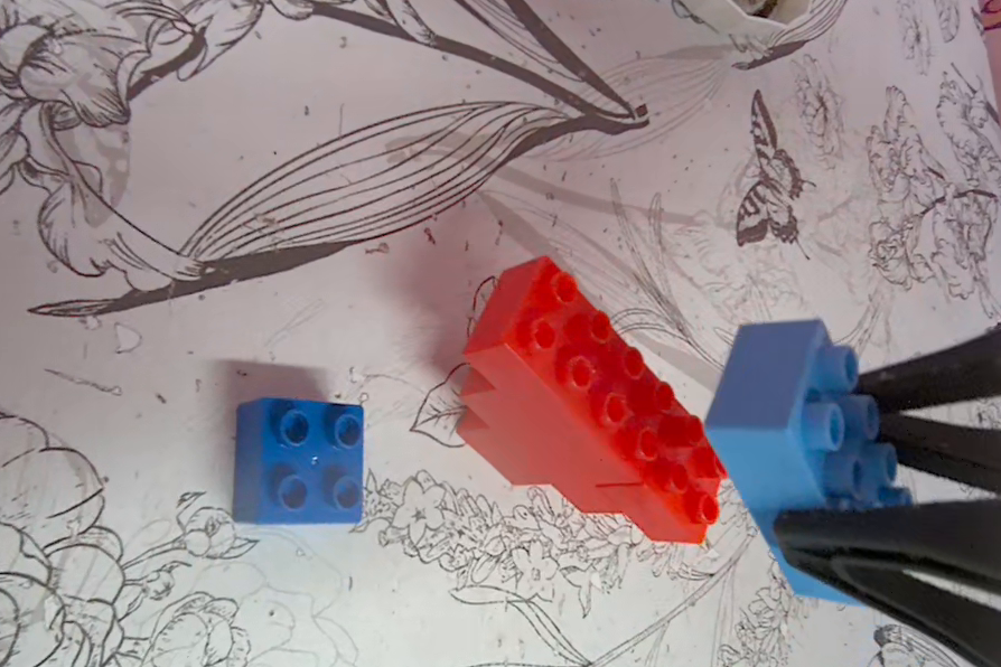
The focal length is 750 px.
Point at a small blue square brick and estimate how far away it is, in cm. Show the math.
Position in the image: (302, 442)
Edges: (236, 460), (362, 464)
Size in pixels = sqrt((362 - 236)^2 + (464 - 460)^2) = 126 px
Actual size: about 3.5 cm
Distance from the camera = focal length * actual size / size in pixels = 750 * 3.5 / 126 = 20.8 cm
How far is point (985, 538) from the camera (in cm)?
13.8
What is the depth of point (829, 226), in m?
0.433
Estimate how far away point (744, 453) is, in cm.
16.7
